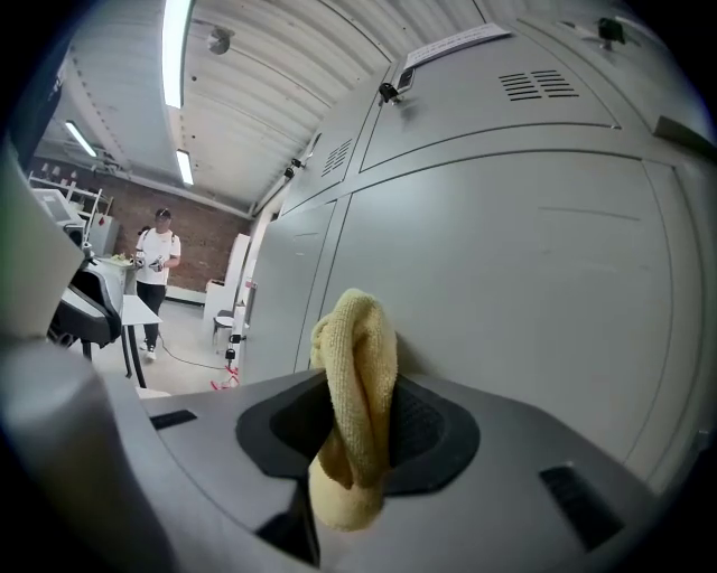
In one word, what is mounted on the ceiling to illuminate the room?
Lights
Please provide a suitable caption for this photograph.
A robotic gripper operates beside a row of grey lockers.
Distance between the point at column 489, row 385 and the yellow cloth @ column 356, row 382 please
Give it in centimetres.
About 6.9 centimetres
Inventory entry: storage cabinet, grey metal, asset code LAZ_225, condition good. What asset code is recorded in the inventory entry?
The recorded asset code is LAZ_225.
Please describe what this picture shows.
The picture shows a gripper holding a yellow cloth in front of grey metal cabinets, while a person in a white shirt and dark cap stands in the background.
